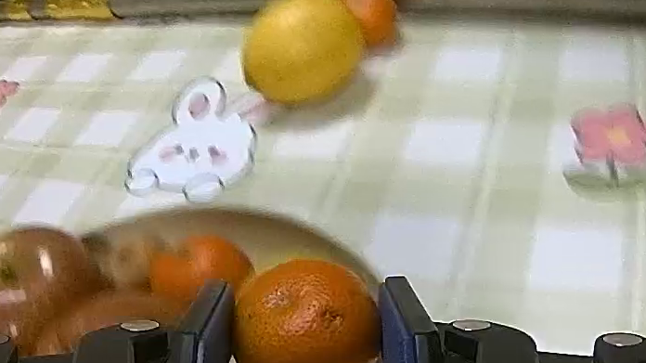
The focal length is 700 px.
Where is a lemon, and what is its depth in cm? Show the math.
Position in the image: (303, 43)
Edges: (258, 91), (344, 5)
Size in pixels = √((344 − 258)² + (91 − 5)²) = 122 px
True size ≈ 6.1 cm
Distance from the camera = focal length × true size / size in pixels = 700 × 6.1 / 122 = 35.0 cm
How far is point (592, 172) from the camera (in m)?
0.279
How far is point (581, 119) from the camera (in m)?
0.305
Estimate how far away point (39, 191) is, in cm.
36.9
